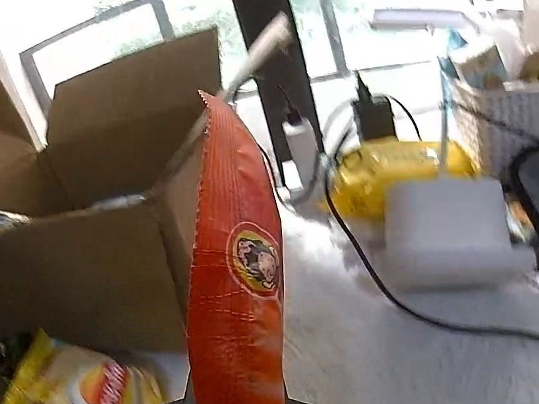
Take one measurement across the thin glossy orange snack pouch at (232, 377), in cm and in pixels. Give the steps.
True size ≈ 1.7 cm
Edge pixels: (189, 374), (283, 381)
Size in the image = √((283 − 189)² + (381 − 374)²) = 94 px
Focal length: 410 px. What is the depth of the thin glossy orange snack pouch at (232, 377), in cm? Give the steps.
Depth = focal length × true size / size in the image = 410 × 1.7 / 94 = 7.4 cm
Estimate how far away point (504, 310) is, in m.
0.239
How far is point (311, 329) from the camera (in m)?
0.293
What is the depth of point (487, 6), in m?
1.396
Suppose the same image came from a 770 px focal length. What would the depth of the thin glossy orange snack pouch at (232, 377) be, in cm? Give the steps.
Depth = focal length × true size / size in the image = 770 × 1.7 / 94 = 13.9 cm
